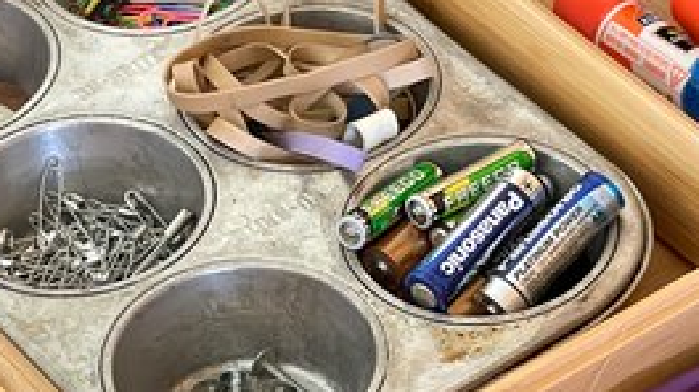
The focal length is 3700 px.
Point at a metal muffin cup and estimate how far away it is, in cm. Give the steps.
Location: (578, 276)
Opposite edges: (348, 202), (647, 263)
Size in the image = √((647 − 348)² + (263 − 202)²) = 305 px
Physical size ≈ 8.1 cm
Depth = focal length × physical size ÷ size in the image = 3700 × 8.1 ÷ 305 = 98.3 cm
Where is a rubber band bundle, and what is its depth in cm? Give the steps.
Location: (300, 80)
Opposite edges: (168, 88), (432, 75)
Size in the image = √((432 − 168)² + (88 − 75)²) = 264 px
Physical size ≈ 7.4 cm
Depth = focal length × physical size ÷ size in the image = 3700 × 7.4 ÷ 264 = 103.7 cm
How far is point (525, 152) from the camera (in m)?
1.004
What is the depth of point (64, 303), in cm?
97.4
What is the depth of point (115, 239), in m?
1.027
